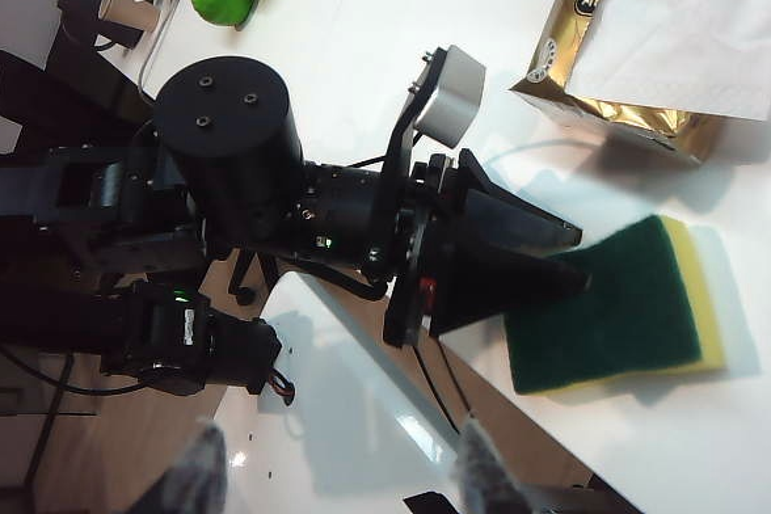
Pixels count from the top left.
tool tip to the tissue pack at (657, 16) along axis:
0.220 meters
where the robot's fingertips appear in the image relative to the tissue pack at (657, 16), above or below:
Below
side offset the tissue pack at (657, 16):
Right by 0.122 meters
